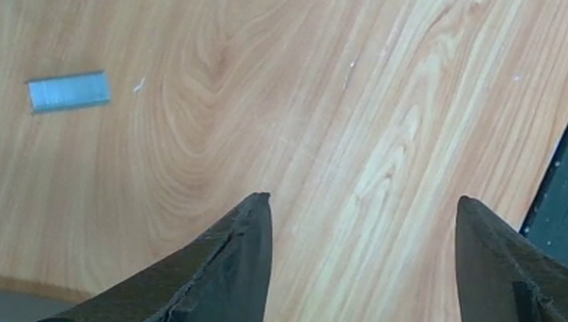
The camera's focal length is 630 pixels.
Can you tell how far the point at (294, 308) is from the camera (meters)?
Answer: about 0.304 m
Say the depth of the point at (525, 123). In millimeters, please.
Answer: about 300 mm
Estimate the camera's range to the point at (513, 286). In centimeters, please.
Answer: about 8.9 cm
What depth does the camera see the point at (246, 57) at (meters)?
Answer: about 0.269 m
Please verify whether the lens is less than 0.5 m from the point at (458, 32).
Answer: yes
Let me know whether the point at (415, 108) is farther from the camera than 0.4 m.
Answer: no
